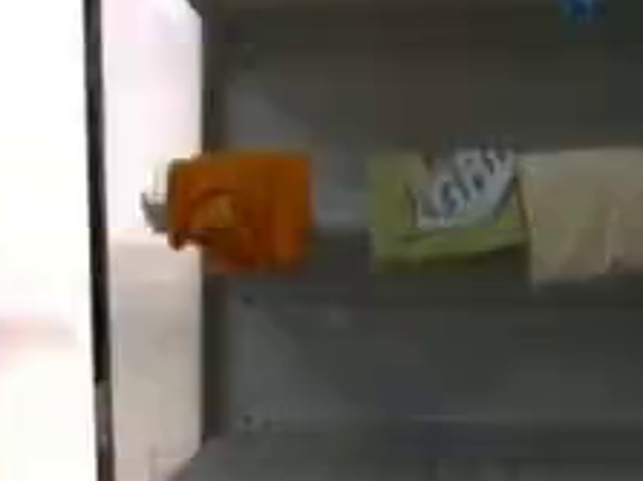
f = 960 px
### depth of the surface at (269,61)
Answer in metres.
1.633

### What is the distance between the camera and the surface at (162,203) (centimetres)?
126.5

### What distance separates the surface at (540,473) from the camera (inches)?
48.2

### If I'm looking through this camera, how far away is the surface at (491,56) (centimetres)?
157.3

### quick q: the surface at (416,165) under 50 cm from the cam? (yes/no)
no

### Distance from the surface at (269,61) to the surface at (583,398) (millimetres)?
755

